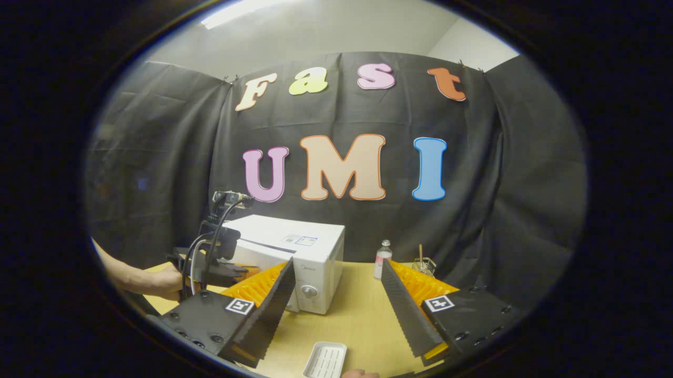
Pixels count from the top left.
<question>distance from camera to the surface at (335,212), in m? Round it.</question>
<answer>I'd estimate 0.71 metres.</answer>
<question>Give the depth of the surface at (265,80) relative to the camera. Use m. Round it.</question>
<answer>I'd say 0.74 metres.</answer>
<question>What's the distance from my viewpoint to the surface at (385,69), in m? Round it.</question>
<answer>It's 0.63 metres away.</answer>
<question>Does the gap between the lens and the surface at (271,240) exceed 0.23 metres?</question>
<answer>yes</answer>
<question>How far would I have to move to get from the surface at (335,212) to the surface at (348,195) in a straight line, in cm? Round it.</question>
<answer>I'd say 10 centimetres.</answer>
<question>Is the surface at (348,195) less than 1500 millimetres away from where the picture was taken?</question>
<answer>yes</answer>
